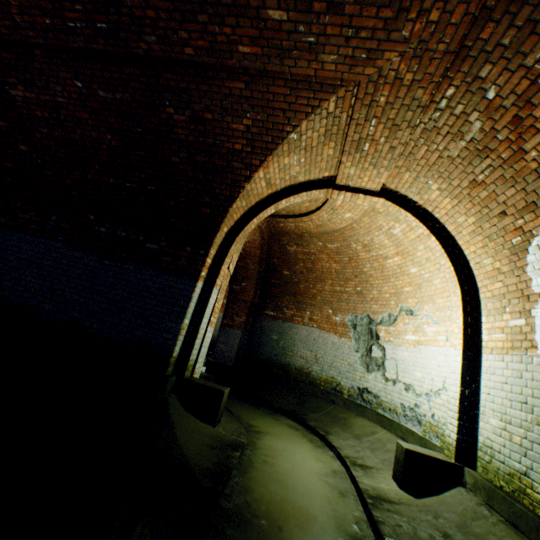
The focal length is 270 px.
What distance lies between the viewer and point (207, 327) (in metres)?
4.89

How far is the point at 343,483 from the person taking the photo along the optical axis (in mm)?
3896

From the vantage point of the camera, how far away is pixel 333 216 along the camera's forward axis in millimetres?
6320

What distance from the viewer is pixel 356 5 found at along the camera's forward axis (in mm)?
2475

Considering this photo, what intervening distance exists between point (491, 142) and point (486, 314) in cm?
243

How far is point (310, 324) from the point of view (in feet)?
28.6

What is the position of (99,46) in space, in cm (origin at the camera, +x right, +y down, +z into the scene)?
(-228, -298, 361)

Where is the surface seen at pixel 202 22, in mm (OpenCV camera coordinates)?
(-737, -2719, 2965)

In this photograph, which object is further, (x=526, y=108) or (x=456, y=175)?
(x=456, y=175)

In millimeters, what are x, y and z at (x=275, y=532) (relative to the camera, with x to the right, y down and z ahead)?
(51, 2441, 2508)

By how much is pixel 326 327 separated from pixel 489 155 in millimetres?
6091

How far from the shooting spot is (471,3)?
226 cm

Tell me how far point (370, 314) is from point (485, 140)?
505cm

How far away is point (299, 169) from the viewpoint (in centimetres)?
479

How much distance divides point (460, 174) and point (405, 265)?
2724 millimetres

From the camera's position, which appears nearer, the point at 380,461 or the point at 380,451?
the point at 380,461

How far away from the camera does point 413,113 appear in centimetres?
334

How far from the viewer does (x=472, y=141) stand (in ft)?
11.0

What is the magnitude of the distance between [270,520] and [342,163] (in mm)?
4799

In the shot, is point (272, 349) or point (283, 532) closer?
point (283, 532)

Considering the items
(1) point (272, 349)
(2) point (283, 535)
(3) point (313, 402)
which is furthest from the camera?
(1) point (272, 349)

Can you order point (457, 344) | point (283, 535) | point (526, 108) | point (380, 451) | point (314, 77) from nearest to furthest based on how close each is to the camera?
point (283, 535)
point (526, 108)
point (314, 77)
point (457, 344)
point (380, 451)

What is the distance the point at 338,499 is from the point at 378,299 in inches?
190
